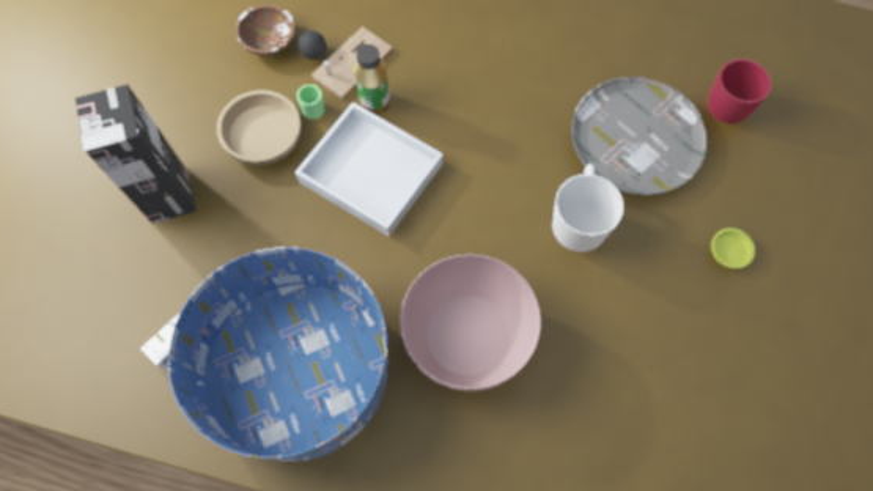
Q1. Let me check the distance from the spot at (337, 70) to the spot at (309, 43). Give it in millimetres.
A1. 51 mm

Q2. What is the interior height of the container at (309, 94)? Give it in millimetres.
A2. 27 mm

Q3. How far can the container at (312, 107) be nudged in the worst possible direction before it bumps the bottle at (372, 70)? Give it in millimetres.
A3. 49 mm

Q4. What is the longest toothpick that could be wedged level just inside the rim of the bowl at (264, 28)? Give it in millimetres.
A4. 75 mm

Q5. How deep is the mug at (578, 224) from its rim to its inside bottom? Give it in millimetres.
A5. 65 mm

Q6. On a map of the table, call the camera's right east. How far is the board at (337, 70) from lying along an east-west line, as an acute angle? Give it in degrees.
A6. 51°

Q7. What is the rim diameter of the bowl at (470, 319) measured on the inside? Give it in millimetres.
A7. 160 mm

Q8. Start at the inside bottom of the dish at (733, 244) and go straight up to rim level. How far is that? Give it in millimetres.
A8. 9 mm

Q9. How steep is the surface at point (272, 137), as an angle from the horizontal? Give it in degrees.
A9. 0°

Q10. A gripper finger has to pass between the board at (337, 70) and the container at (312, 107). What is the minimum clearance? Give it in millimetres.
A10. 22 mm

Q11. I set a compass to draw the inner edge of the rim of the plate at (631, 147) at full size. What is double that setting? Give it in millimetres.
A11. 183 mm

